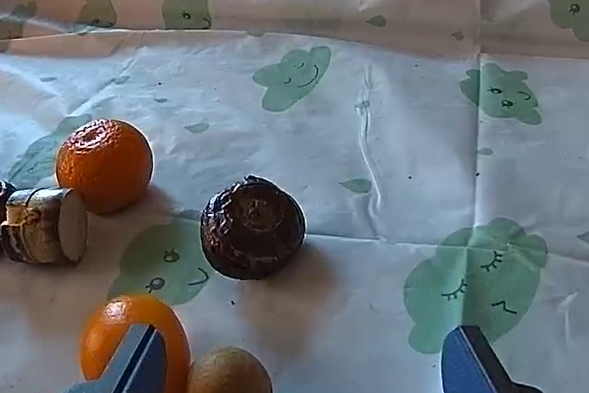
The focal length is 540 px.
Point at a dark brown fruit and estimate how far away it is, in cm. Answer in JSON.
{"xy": [253, 223], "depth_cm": 19.6}
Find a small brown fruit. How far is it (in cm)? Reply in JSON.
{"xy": [229, 386], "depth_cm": 14.3}
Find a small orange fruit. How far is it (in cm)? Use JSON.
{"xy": [106, 159], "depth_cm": 22.7}
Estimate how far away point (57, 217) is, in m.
0.201
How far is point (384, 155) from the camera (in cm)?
25.2
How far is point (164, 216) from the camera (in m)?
0.236
